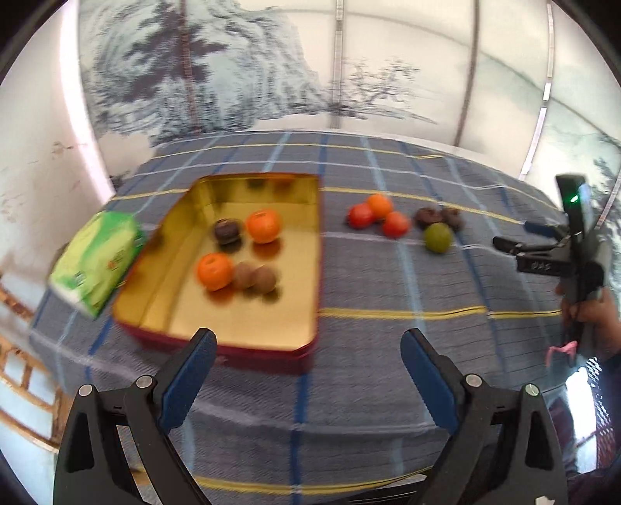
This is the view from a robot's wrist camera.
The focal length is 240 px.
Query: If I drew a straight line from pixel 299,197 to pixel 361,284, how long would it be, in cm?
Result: Looks like 15.7cm.
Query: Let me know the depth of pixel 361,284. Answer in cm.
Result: It's about 24.1cm away.
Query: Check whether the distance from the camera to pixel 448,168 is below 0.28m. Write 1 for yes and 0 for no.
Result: 0
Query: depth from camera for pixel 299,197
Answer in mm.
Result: The depth is 327mm.
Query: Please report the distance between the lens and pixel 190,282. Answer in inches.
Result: I'd say 9.4in.
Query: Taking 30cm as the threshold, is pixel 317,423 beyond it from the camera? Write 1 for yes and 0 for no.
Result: 0
